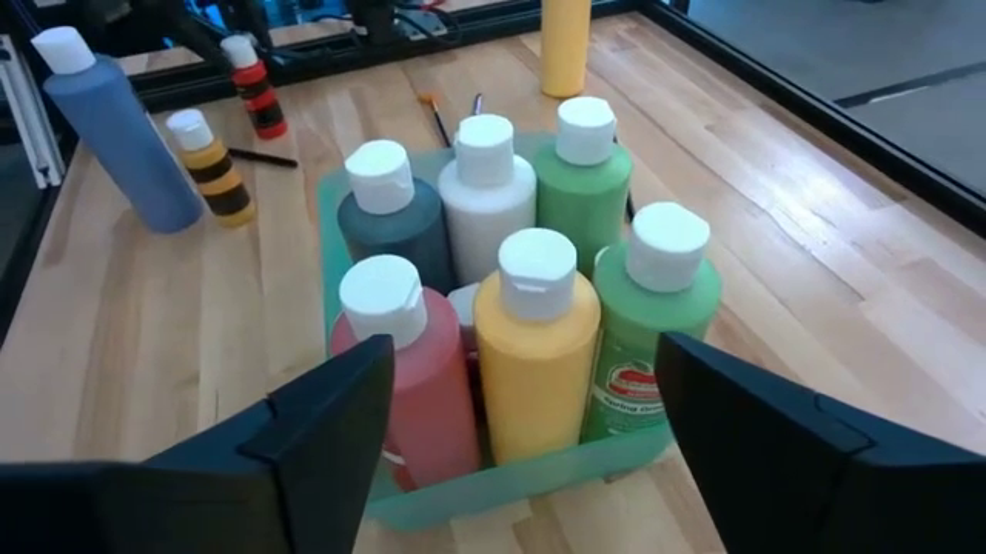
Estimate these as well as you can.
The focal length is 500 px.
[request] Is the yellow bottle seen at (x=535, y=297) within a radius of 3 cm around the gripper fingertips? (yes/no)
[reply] no
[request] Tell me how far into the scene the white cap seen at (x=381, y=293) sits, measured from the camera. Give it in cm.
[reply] Roughly 16.5 cm from the viewpoint.
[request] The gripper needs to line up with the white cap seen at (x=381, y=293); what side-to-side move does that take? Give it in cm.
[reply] Something like 4.6 cm to the left.
